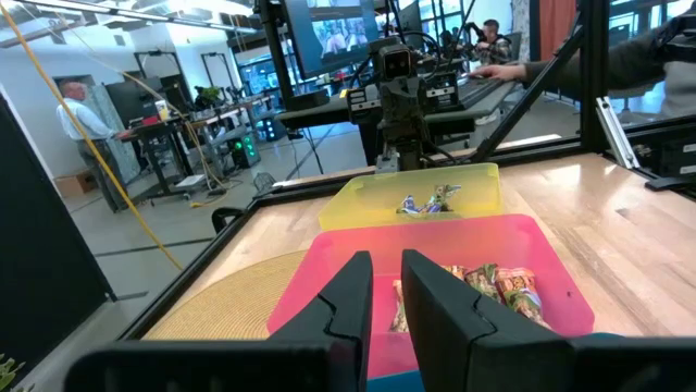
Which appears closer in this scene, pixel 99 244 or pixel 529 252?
pixel 529 252

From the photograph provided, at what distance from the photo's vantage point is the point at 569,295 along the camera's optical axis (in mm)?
278

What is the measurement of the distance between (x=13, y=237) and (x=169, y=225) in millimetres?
1543

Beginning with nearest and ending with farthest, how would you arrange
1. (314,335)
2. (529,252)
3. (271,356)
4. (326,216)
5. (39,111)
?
(271,356), (314,335), (529,252), (326,216), (39,111)

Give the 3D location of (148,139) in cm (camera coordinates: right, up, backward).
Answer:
(-225.6, 66.9, -389.8)

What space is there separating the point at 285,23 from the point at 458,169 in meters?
0.826

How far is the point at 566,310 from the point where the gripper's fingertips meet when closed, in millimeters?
251

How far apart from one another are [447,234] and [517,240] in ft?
0.248

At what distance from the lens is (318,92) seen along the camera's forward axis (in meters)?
1.253

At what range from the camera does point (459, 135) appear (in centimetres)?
110.5

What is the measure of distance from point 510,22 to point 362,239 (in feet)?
14.079

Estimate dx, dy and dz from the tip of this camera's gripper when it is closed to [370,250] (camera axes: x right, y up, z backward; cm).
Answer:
(1.4, -4.4, -33.0)

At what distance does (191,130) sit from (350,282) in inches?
171.13

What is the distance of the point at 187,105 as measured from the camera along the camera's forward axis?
13.298 feet

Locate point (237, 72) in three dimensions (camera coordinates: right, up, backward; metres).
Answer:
(-1.540, 1.733, -4.769)

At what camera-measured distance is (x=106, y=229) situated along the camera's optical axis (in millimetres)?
3578

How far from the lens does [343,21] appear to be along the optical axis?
1309mm

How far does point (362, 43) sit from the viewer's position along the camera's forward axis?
56.83 inches

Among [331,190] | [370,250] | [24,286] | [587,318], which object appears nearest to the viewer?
[587,318]

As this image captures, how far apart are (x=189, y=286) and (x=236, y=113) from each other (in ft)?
14.283

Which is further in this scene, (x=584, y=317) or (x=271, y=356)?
(x=584, y=317)

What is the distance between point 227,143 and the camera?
4405 millimetres

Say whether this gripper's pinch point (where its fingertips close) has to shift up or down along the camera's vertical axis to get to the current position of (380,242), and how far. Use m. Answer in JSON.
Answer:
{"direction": "down", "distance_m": 0.033}

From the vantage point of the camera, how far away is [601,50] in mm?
619

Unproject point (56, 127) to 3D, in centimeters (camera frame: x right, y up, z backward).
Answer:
(-363.0, 88.6, -428.6)

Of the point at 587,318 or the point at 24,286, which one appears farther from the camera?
the point at 24,286

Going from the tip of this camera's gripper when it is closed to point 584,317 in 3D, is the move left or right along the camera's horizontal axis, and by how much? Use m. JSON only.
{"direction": "right", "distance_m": 0.156}
